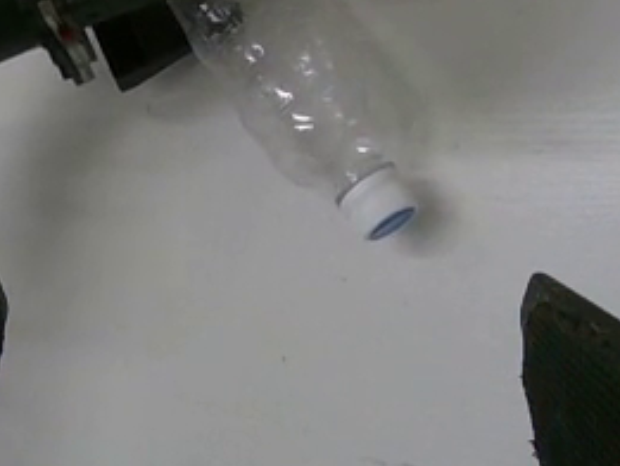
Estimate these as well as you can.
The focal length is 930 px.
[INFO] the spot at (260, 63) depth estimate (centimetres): 49.9
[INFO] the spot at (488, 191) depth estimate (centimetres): 43.5
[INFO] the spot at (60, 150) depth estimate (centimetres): 59.8
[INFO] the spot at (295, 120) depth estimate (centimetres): 49.2
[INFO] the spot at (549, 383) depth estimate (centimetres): 13.1
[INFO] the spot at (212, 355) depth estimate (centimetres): 53.4
